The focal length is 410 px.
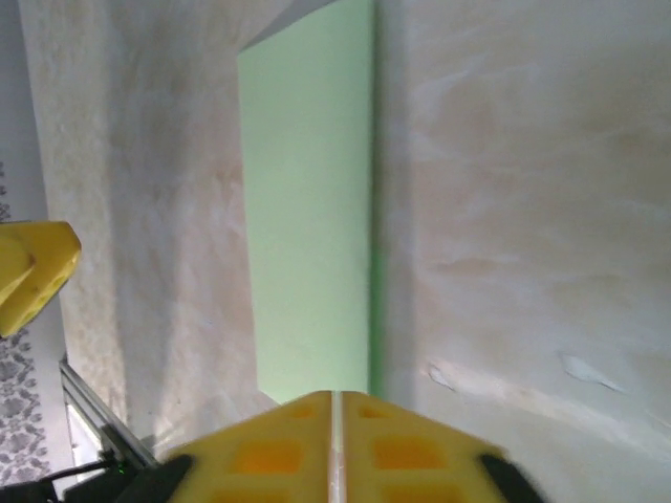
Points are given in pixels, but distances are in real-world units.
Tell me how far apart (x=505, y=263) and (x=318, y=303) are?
0.316 ft

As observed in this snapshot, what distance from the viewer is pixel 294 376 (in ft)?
0.744

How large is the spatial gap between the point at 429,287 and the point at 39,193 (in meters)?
0.652

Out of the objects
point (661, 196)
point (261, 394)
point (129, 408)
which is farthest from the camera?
point (129, 408)

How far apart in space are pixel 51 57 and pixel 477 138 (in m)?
0.520

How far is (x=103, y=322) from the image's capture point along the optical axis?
462 millimetres

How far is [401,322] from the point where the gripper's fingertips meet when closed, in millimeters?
82

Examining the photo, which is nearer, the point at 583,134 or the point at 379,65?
the point at 583,134

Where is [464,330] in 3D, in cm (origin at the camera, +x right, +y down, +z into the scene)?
(4.7, 2.7, 15.0)

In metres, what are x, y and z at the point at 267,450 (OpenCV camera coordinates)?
(-0.012, 0.034, 0.072)

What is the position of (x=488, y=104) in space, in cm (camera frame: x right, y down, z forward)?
(4.9, -4.9, 13.2)

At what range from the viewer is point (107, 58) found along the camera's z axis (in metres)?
0.346

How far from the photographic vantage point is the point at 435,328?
159mm

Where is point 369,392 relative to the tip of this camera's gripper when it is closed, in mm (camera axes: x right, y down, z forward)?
(15, 27, 94)

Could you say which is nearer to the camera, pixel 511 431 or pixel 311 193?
pixel 511 431

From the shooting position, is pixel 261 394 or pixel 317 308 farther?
pixel 261 394

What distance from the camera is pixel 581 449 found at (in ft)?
0.419

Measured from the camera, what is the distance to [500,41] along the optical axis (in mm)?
127

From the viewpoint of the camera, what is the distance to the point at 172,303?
325 mm

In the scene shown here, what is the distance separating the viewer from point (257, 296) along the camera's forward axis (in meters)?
0.240

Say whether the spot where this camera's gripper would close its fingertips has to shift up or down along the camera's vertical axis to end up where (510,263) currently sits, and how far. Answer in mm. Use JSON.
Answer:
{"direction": "up", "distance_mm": 33}

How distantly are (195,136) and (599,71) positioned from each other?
0.224 m

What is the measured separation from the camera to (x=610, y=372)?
0.119 metres

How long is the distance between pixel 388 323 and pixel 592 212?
3.45 inches

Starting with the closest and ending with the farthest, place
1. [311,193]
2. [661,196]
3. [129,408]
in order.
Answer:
[661,196]
[311,193]
[129,408]

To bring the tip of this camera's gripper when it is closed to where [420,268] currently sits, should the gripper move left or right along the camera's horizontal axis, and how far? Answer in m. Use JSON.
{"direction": "right", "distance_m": 0.032}
